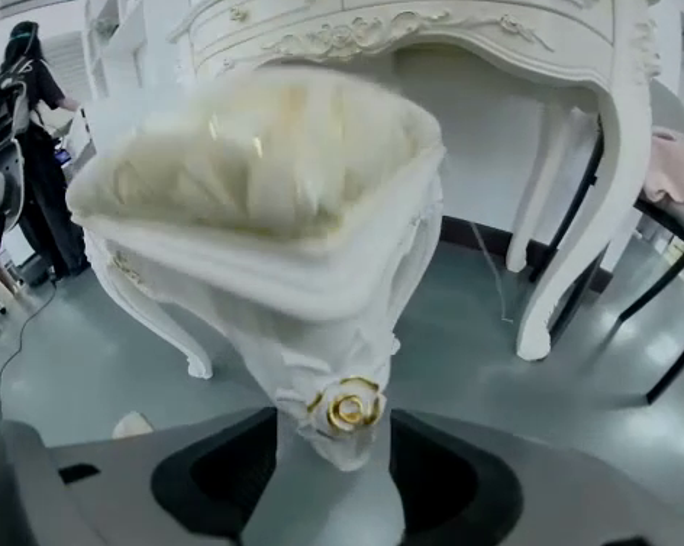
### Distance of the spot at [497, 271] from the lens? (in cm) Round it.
Roughly 67 centimetres.

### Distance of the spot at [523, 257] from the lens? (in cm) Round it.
Roughly 66 centimetres.

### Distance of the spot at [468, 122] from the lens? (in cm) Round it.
Roughly 57 centimetres.

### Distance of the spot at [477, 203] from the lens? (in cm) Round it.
Roughly 69 centimetres.

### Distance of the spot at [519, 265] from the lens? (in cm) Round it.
Roughly 67 centimetres.

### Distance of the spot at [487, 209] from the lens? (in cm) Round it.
Roughly 68 centimetres.

